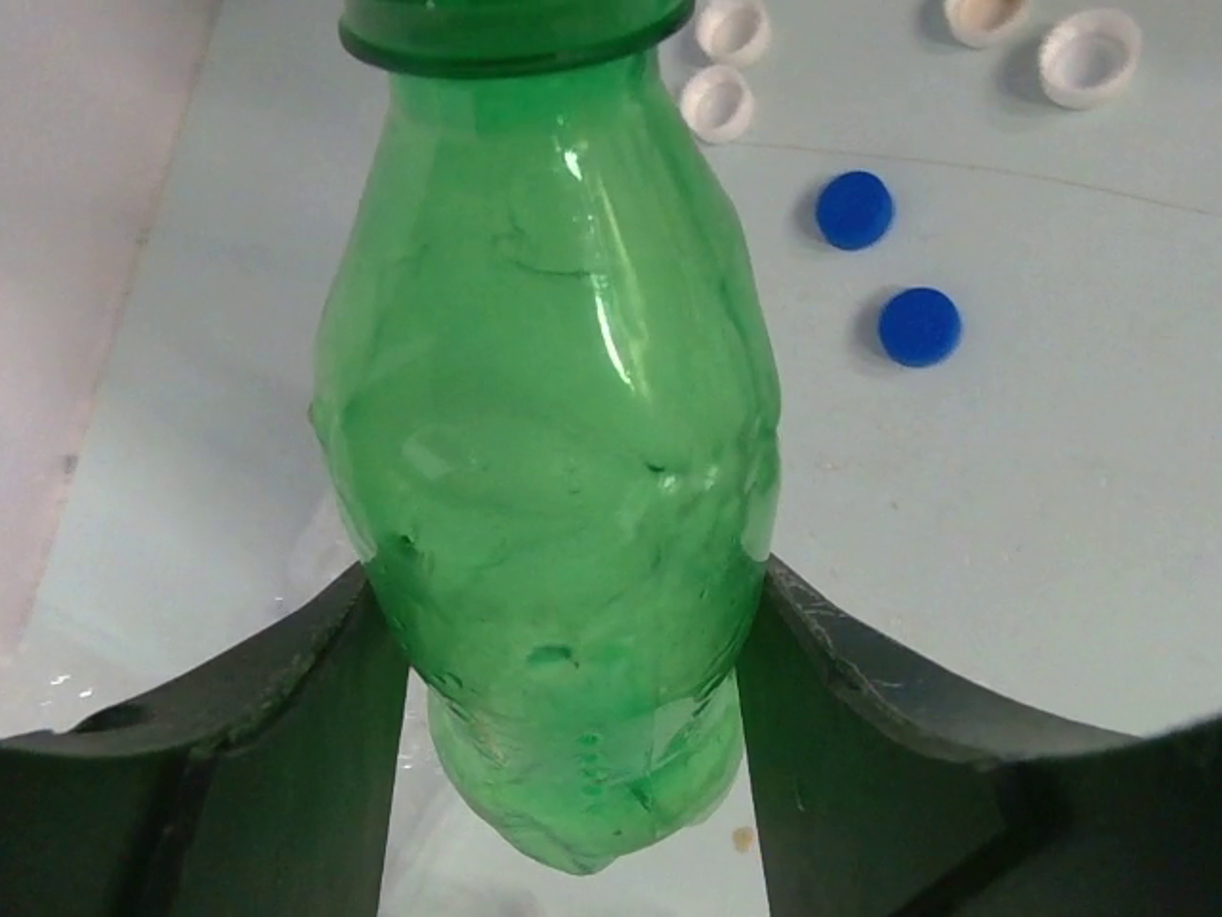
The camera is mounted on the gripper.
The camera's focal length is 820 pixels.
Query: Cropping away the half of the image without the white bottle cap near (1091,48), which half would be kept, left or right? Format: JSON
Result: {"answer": "right"}
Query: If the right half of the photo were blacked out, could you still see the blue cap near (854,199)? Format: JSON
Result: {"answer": "no"}
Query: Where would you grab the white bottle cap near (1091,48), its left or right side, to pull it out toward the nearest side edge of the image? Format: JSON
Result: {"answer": "right"}
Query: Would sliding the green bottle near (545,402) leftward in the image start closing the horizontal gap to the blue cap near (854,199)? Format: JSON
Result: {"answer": "no"}
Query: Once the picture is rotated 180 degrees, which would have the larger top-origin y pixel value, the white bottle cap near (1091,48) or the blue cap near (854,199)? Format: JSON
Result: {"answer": "the white bottle cap"}
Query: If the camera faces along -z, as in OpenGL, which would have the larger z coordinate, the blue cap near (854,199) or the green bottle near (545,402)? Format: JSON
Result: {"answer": "the green bottle"}
